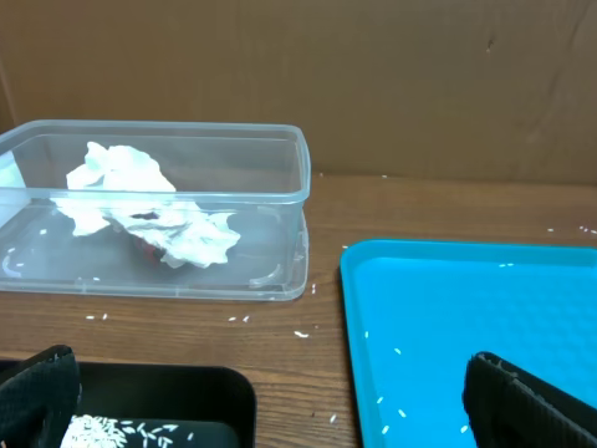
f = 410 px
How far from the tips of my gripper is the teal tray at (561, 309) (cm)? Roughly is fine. 37
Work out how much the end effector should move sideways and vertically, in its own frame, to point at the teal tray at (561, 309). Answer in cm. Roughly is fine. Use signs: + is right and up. 26, -15
